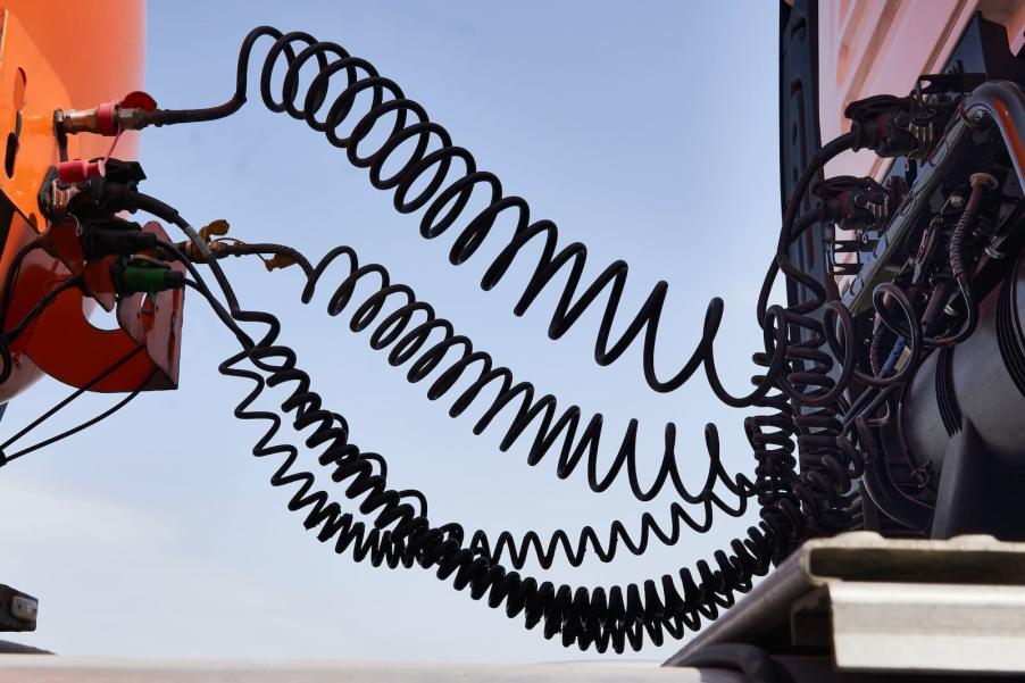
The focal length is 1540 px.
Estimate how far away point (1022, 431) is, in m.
1.843
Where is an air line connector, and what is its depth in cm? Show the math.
Pixel: (107, 116)
Edges: (53, 126), (156, 108)
Size in pixels = sqrt((156 - 53)**2 + (126 - 108)**2) = 105 px
Physical size ~ 13.7 cm
Distance from the camera = focal length * physical size / size in pixels = 1540 * 13.7 / 105 = 200.9 cm
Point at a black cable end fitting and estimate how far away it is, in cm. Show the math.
Pixel: (896, 124)
Edges: (851, 125), (949, 117)
Size in pixels = sqrt((949 - 851)**2 + (125 - 117)**2) = 98 px
Physical size ~ 12.3 cm
Distance from the camera = focal length * physical size / size in pixels = 1540 * 12.3 / 98 = 193.3 cm
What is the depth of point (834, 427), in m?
2.146
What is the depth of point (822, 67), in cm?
266.8
